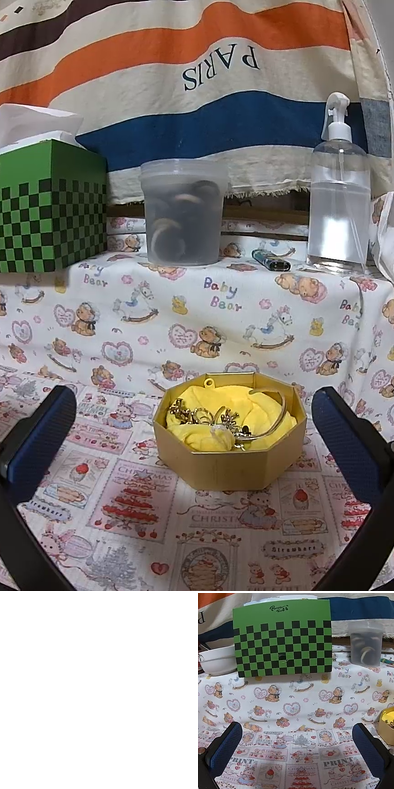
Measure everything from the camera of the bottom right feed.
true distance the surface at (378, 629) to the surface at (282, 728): 12 inches
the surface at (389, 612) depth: 9 inches
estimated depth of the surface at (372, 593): 9 inches
